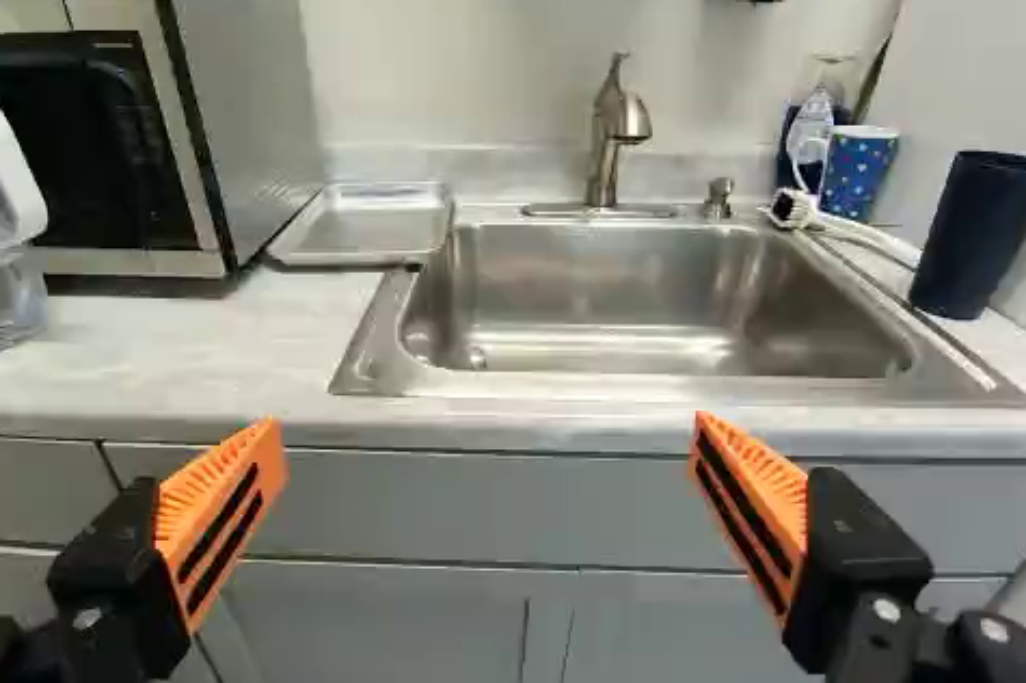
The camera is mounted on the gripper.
Question: what depth is the blue dotted cup seen at (862, 150) at
Answer: 739 mm

Question: What's the overall length of the dark cup seen at (996, 193)?
Answer: 184 mm

Question: What is the depth value of the microwave?
Answer: 513 mm

Question: For this photo, is the tray or the dark cup seen at (996, 193) closer to the camera?
Answer: the dark cup

